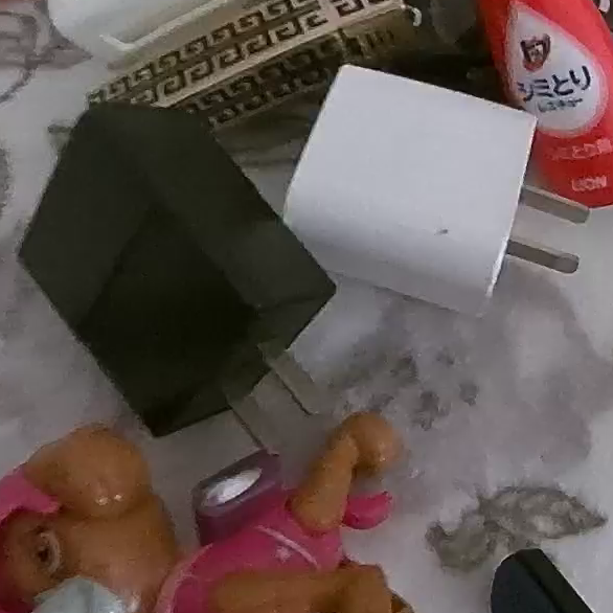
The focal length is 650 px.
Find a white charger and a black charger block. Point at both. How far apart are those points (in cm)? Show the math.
White charger: at (403, 198), depth ~ 11.0 cm
Black charger block: at (153, 245), depth ~ 10.6 cm
Offset in the image plane ~ 4.5 cm
Depth offset = 11.0 - 10.6 = 0.4 cm
Total distance = sqrt(offset in the image plane**2 + depth offset**2) = sqrt(4.5**2 + 0.4**2) = 4.5 cm
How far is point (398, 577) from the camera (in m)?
0.116
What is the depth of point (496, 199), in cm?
10.7
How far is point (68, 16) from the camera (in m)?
0.126
